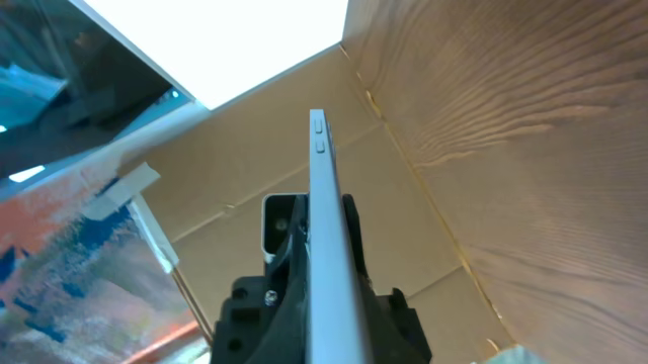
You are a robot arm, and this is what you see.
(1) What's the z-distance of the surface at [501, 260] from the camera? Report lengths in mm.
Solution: It's about 573 millimeters away.
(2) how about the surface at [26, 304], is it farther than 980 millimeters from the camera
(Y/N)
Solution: N
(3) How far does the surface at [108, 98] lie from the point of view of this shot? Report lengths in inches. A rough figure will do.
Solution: About 26 inches.
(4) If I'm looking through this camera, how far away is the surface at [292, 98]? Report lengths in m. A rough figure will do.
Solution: 0.75 meters, roughly.
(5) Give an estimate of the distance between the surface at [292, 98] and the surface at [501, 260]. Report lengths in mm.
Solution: ~532 millimeters
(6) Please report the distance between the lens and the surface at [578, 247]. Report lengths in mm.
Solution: Roughly 369 millimeters.
